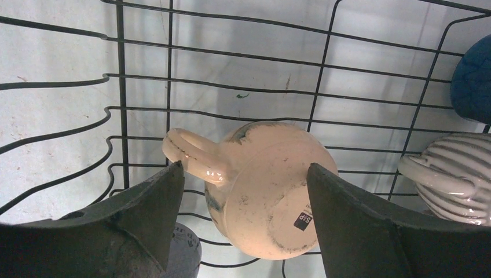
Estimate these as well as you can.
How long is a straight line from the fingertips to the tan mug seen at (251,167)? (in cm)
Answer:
0.6 cm
